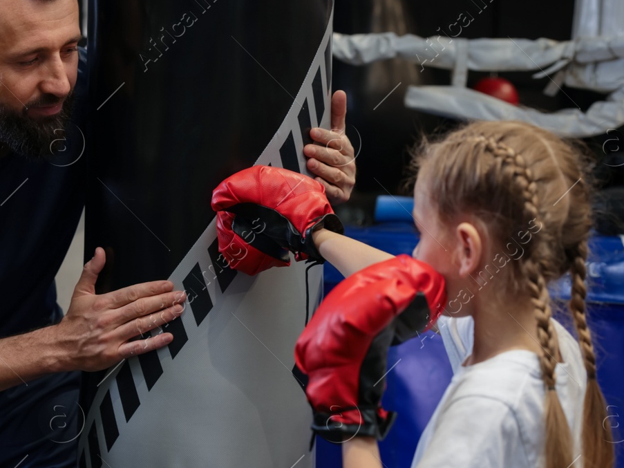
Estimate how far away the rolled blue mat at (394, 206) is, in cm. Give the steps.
Edge pixels: (374, 209), (413, 209)
True span ≈ 10.3 cm
Span in the image = 413 - 374 = 39 px
Focal length ≈ 930 px
Depth = focal length · true span / span in the image = 930 · 10.3 / 39 = 245.6 cm
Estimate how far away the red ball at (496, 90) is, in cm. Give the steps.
Edge pixels: (475, 84), (519, 101)
True span ≈ 13.1 cm
Span in the image = √((519 - 475)² + (101 - 84)²) = 47 px
Depth = focal length · true span / span in the image = 930 · 13.1 / 47 = 259.2 cm
